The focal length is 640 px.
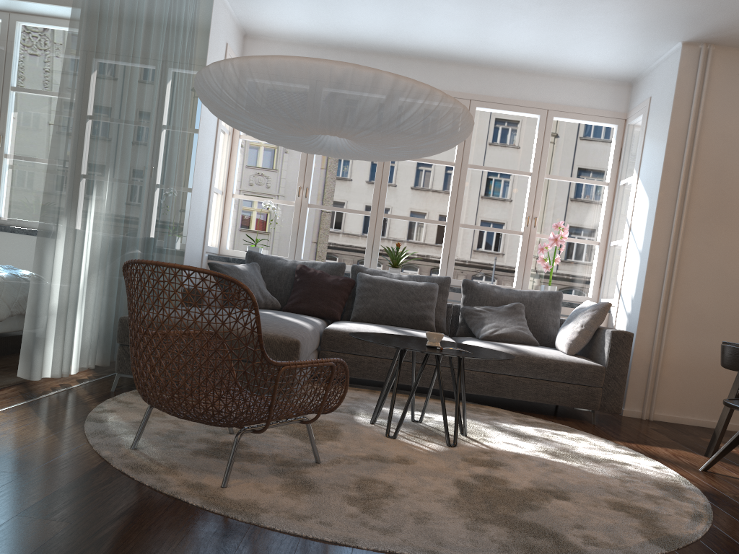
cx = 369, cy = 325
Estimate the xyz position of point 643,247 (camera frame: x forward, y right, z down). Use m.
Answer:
(4.89, 2.10, -0.59)

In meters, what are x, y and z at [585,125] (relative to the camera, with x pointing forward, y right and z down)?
(52.85, 17.90, -16.50)

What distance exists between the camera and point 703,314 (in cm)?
478

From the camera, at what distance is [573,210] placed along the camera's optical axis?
53194mm

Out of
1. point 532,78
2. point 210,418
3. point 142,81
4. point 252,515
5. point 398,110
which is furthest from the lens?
point 532,78

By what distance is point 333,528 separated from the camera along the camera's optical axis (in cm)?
188

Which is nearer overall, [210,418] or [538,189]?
[210,418]

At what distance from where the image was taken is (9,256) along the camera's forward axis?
2620 millimetres

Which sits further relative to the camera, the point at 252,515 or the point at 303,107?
the point at 303,107

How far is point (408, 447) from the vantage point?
2.94 metres

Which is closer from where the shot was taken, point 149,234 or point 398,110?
point 398,110

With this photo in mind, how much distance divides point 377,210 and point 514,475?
3.49 metres

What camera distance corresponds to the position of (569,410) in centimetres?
474

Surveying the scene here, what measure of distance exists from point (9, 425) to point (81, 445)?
1.20 ft

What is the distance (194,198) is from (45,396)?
229 cm

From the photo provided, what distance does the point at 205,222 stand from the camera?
5.27 metres

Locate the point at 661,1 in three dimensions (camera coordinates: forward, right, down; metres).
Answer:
(4.11, 1.88, -2.09)

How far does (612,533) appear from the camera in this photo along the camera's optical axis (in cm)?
214

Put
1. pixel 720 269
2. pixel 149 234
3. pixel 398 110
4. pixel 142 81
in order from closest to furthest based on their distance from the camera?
pixel 398 110
pixel 142 81
pixel 149 234
pixel 720 269

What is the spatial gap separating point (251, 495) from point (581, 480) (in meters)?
1.49

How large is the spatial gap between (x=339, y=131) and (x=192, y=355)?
153 centimetres

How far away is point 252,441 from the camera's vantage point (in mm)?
2700

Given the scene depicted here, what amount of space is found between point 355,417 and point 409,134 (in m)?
1.49
